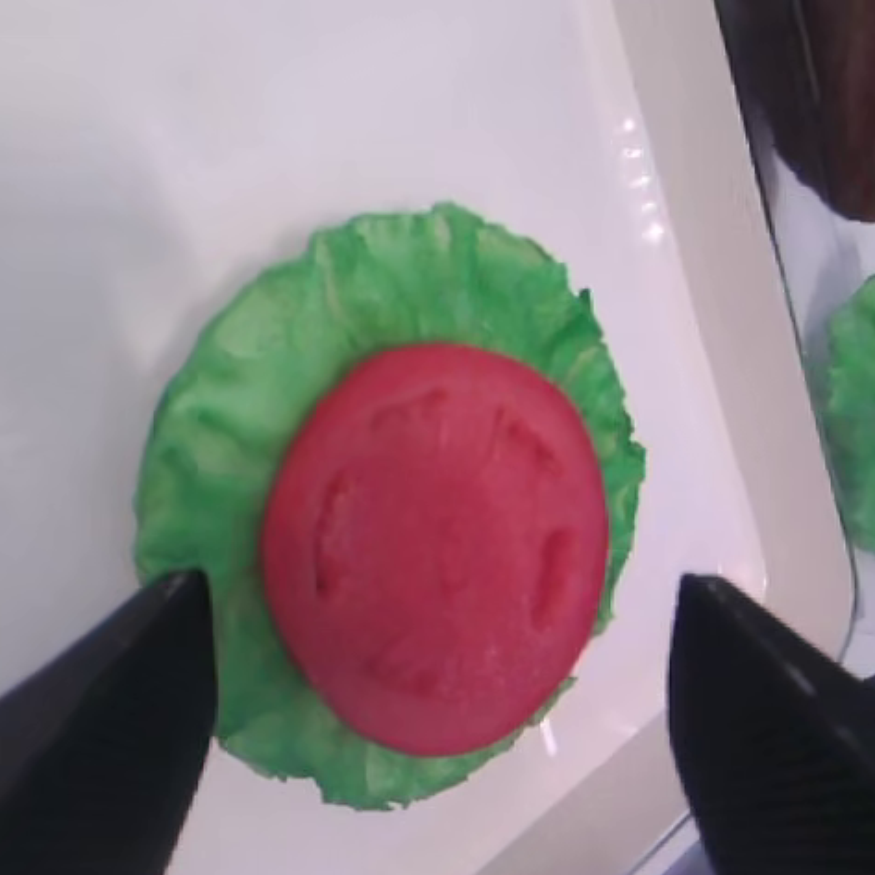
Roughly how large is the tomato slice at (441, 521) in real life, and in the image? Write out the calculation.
True size ≈ 7.7 cm
Endpoints: (386, 744), (484, 352)
Size in the image = sqrt((484 - 386)^2 + (744 - 352)^2) = 404 px
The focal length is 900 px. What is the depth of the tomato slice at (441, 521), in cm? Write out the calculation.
Depth = focal length * true size / size in the image = 900 * 7.7 / 404 = 17.2 cm
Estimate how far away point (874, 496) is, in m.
0.278
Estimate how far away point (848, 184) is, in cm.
23.6
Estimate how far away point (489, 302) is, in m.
0.196
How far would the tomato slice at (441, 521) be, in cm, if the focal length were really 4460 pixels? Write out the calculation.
Depth = focal length * true size / size in the image = 4460 * 7.7 / 404 = 85.0 cm
